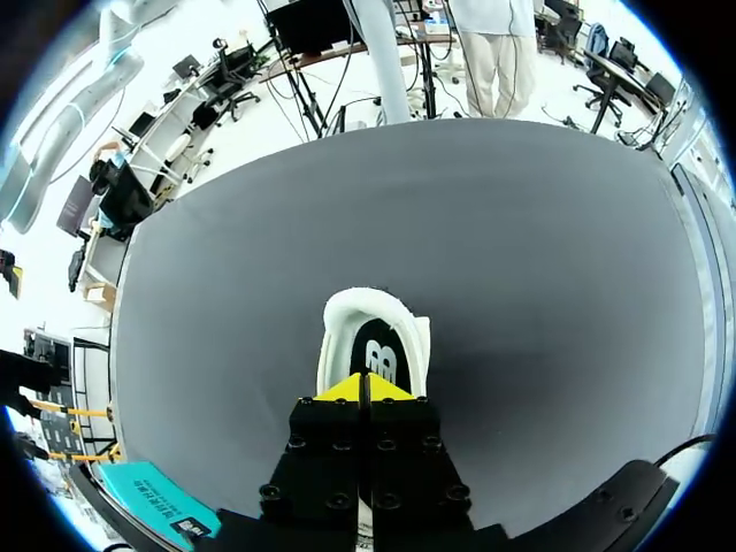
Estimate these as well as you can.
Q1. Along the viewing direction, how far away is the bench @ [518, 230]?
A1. About 249 mm.

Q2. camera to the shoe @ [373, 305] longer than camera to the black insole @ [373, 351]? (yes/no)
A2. No.

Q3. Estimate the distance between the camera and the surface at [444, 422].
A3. About 210 mm.

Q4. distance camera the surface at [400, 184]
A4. About 305 mm.

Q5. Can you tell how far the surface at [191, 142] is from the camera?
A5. About 2378 mm.

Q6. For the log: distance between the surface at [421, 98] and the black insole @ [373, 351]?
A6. About 1845 mm.

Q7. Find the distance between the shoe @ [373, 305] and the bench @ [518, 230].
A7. About 220 mm.

